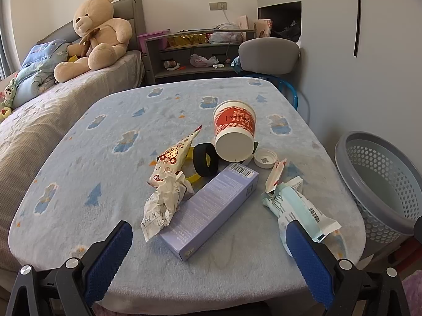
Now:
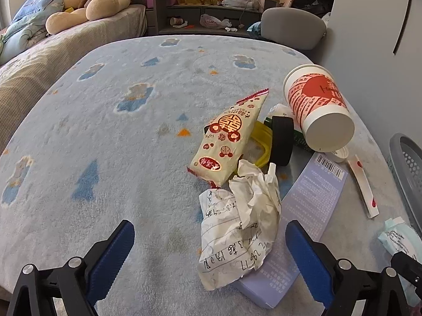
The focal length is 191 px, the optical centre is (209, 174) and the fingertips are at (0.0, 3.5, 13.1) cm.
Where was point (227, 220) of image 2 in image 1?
[154, 202]
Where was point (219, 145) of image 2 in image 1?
[164, 166]
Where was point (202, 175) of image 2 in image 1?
[154, 184]
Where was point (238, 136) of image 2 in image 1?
[175, 160]
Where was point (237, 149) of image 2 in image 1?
[174, 168]
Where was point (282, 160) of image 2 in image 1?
[208, 171]
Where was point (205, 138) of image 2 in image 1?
[157, 164]
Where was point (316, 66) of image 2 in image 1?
[234, 101]
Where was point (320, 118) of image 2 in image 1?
[220, 139]
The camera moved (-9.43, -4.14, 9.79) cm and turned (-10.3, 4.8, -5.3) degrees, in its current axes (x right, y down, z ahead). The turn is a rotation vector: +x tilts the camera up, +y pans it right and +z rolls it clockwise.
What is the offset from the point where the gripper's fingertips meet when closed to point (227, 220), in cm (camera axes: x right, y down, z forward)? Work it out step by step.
Match in image 1: (154, 202)
Lens distortion: small
Corrected for the turn = (154, 202) rotated by (10.3, -4.8, 5.3) degrees = (136, 162)
Disparity in x = 136 - 227 = -91 px
Pixels from centre = 136 - 209 = -73 px
Depth = (focal length · move right - pixels from centre · move ahead) / disparity = (191 · (-9.43) - (-73) · 9.79) / (-91) = (-1801.13 - (-714.67)) / (-91) = -1086.46 / (-91) = 11.9 cm
Right of the camera = (x - centre x) · depth / focal length = (227 - 209) · 11.9 / 191 = 1.1 cm
Down from the camera = (y - centre y) · depth / focal length = (220 - 174) · 11.9 / 191 = 2.9 cm
Offset = (right, down, depth) - fingertips = (1.1, 2.9, 11.9) - (0.0, 3.5, 13.1) = (1.1, -0.6, -1.2) cm
Would closing now pinch that exact spot? yes
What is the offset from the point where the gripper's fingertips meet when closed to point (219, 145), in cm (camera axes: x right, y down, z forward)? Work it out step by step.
Match in image 1: (164, 166)
Lens distortion: small
Corrected for the turn = (164, 166) rotated by (10.3, -4.8, 5.3) degrees = (148, 125)
Disparity in x = 148 - 219 = -71 px
Pixels from centre = 148 - 209 = -61 px
Depth = (focal length · move right - pixels from centre · move ahead) / disparity = (191 · (-9.43) - (-61) · 9.79) / (-71) = (-1801.13 - (-597.19)) / (-71) = -1203.94 / (-71) = 17.0 cm
Right of the camera ≈ 1.0 cm
Down from the camera ≈ -2.7 cm
Offset = (right, down, depth) - fingertips = (1.0, -2.7, 17.0) - (0.0, 3.5, 13.1) = (1.0, -6.2, 3.9) cm
Would closing now pinch that exact spot? no
